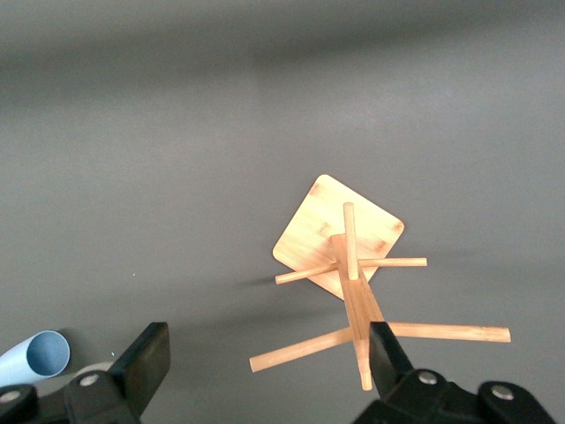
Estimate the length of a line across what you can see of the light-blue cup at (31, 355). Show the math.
Physical size ≈ 7.1 cm
Opposite edges: (26, 340), (39, 380)
Apparent size = √((39 - 26)² + (380 - 340)²) = 42 px
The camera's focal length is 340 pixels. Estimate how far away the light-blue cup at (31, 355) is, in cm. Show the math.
Depth = focal length · physical size / apparent size = 340 · 7.1 / 42 = 57.5 cm
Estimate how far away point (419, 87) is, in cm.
52.5
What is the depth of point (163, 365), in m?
0.144
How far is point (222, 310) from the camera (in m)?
0.599
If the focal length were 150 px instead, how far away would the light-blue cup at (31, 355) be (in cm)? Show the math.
Depth = focal length · physical size / apparent size = 150 · 7.1 / 42 = 25.4 cm
